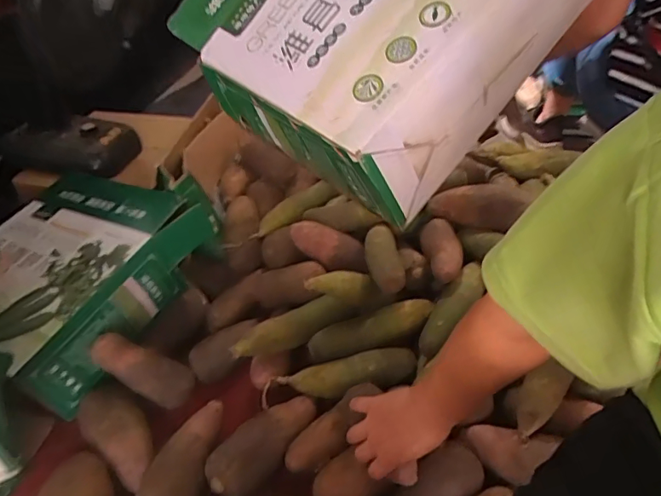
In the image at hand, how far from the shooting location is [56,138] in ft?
3.308

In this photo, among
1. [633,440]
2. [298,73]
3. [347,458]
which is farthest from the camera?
[347,458]

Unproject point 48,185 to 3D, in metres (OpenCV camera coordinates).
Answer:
(-0.580, -0.129, 1.017)

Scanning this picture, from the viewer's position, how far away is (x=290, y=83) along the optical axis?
0.479m

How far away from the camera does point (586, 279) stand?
29.4 cm

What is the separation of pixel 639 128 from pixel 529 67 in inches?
11.81

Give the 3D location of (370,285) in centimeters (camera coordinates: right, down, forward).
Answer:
(6.3, 5.9, 79.1)

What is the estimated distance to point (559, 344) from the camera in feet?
1.107

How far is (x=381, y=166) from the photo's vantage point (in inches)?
17.00

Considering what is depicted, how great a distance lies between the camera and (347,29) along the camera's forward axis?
461 mm

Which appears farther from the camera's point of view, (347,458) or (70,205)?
(70,205)

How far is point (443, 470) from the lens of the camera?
0.619m

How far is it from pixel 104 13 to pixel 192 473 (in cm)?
82.0

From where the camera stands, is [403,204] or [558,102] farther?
[558,102]

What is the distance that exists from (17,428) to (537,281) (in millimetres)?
797

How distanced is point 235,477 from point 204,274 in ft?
1.209

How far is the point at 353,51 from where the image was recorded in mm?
445

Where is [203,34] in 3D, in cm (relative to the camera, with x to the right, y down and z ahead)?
(-15.5, -26.0, 60.4)

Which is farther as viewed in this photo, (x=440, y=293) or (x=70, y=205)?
(x=70, y=205)

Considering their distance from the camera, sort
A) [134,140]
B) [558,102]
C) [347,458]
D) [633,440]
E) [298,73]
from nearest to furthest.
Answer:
[633,440]
[298,73]
[347,458]
[134,140]
[558,102]

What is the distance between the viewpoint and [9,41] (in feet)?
3.308

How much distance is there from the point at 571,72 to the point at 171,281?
3.712 feet

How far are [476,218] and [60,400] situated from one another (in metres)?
0.694
